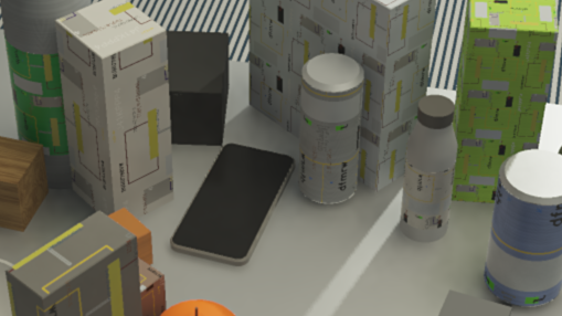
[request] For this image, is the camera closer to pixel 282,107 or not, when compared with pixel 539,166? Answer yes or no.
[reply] no
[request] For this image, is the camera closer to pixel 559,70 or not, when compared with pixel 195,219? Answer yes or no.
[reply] no
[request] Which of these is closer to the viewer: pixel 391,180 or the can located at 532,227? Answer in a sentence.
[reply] Comparing how far pixel 391,180 and the can located at 532,227 are from the camera, the nearer is the can located at 532,227.
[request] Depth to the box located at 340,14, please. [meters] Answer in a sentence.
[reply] Looking through the camera, the box located at 340,14 is about 1.24 m away.
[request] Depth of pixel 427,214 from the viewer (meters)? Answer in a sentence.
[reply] The estimated depth of pixel 427,214 from the camera is 1.25 m.
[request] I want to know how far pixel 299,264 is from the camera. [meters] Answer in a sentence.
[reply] From where the picture was taken, pixel 299,264 is about 1.25 m away.
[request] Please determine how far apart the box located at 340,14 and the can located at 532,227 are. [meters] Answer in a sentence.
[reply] The 3D distance between the box located at 340,14 and the can located at 532,227 comes to 0.25 m.
